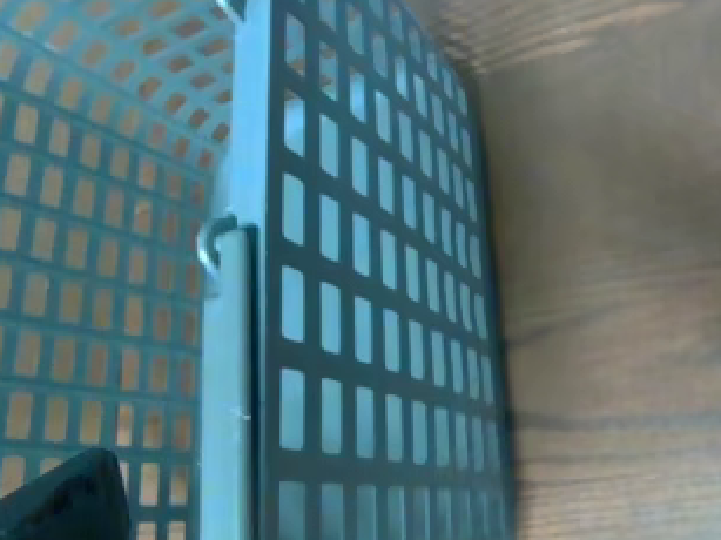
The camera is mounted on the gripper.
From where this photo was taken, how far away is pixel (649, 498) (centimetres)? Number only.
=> 40.3
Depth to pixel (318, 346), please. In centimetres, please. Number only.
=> 25.1
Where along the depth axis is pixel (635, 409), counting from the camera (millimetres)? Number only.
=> 418
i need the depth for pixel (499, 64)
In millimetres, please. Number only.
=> 529
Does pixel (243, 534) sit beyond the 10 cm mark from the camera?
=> yep
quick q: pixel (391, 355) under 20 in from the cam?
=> yep
